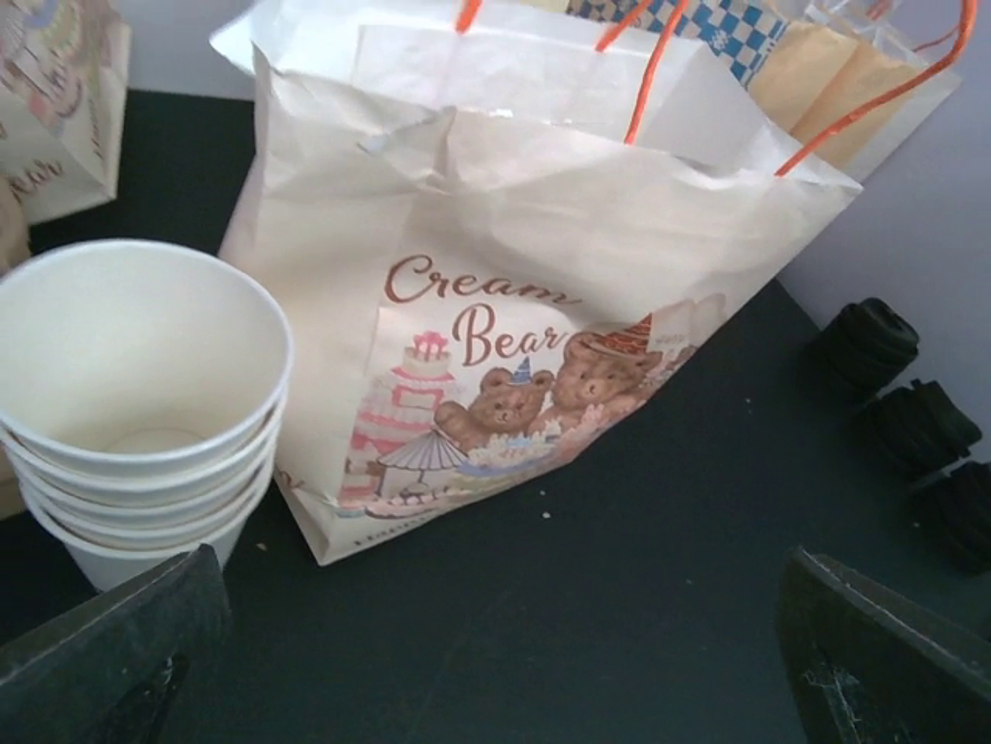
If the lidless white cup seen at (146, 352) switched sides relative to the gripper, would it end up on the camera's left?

no

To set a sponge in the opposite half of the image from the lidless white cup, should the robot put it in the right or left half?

right

